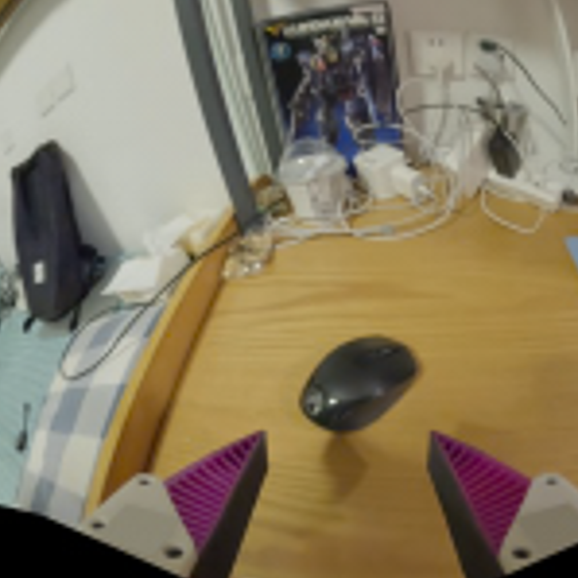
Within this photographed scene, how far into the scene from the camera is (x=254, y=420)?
11.12 inches

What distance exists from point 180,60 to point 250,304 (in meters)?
0.507

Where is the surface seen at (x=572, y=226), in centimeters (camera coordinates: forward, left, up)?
(33.9, -38.1, 9.3)

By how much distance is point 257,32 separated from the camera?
414mm

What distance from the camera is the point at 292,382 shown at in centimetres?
30.1

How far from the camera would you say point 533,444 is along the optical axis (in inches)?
7.35

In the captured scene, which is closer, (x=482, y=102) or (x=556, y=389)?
(x=556, y=389)

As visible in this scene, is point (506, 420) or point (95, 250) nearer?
point (506, 420)

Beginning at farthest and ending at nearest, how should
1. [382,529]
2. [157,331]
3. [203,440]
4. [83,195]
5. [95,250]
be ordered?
[95,250], [83,195], [157,331], [203,440], [382,529]

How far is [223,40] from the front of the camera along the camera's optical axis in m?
0.467

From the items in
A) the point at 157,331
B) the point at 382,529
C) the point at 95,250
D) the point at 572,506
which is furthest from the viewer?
the point at 95,250

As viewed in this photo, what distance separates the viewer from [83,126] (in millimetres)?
653

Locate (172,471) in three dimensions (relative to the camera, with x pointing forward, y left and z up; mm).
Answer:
(267, 114, -164)

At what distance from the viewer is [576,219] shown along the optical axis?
0.348 metres

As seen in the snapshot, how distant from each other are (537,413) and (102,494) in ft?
1.195

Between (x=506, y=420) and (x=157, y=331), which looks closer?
(x=506, y=420)

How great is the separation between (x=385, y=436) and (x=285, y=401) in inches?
3.71

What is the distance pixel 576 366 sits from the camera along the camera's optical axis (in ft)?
0.699

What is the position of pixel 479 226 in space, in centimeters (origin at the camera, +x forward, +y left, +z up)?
(38.4, -24.2, 8.4)

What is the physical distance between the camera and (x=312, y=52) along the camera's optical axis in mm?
412

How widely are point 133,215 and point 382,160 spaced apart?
65.9 cm

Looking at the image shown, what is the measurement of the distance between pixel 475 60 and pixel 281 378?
56.4 cm

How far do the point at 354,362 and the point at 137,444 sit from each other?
0.216m
